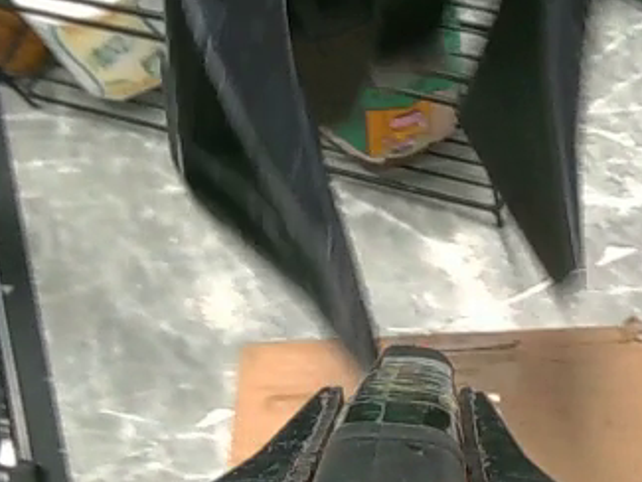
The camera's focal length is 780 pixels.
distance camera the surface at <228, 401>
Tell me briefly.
Approximately 557 millimeters.

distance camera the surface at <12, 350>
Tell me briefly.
Approximately 627 millimeters.

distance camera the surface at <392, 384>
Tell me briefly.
Approximately 135 millimeters.

